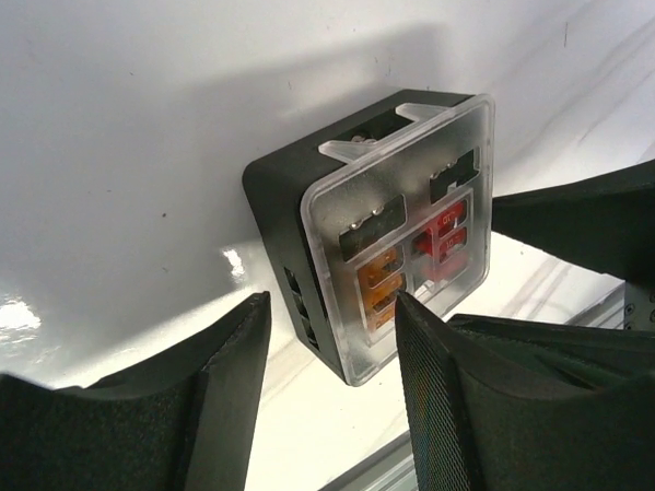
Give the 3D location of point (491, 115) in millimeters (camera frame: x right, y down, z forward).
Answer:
(58, -46, 149)

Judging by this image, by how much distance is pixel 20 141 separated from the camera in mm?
103

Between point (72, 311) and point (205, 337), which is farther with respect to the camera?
point (72, 311)

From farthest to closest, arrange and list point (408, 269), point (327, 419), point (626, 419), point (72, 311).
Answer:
1. point (327, 419)
2. point (408, 269)
3. point (72, 311)
4. point (626, 419)

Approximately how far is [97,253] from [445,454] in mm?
104

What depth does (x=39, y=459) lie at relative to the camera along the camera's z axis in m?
0.039

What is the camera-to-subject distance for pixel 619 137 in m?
0.321

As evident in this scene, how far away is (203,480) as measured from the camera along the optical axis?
76 mm

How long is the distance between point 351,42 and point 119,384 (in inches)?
5.05

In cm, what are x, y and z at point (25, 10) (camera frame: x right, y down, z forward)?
(-6.7, -5.2, 9.6)

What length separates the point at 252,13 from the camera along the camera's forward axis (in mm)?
125

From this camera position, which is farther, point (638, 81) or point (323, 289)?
point (638, 81)

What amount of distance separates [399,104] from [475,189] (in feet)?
0.139

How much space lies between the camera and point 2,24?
0.094 meters

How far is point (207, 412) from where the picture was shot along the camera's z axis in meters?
0.077

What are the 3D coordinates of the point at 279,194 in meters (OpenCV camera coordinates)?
(-0.014, -0.015, 0.126)

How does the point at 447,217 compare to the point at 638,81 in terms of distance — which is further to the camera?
the point at 638,81

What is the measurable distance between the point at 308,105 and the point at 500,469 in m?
0.122

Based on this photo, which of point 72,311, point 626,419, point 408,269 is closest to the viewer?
point 626,419

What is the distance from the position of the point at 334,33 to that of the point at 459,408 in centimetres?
12.2

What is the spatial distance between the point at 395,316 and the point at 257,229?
0.188 ft

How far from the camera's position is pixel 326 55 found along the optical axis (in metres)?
0.144

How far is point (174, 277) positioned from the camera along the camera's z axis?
0.140 m
